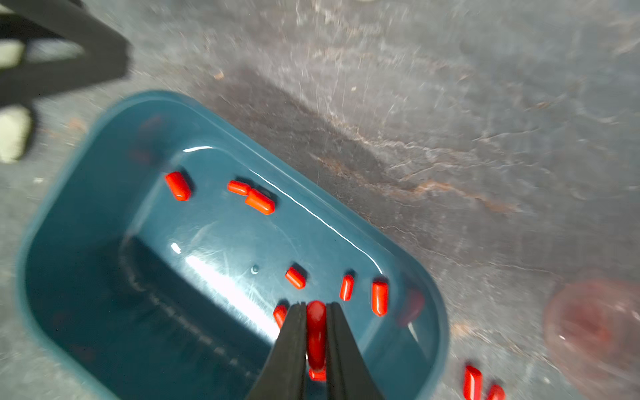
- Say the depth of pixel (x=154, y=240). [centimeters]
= 19.5
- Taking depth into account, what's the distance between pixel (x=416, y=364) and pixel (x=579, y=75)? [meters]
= 0.252
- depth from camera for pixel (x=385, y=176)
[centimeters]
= 19.1
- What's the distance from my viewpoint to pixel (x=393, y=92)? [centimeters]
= 19.3
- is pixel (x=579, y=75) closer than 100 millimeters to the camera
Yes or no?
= no
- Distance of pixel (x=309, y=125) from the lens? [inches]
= 7.7
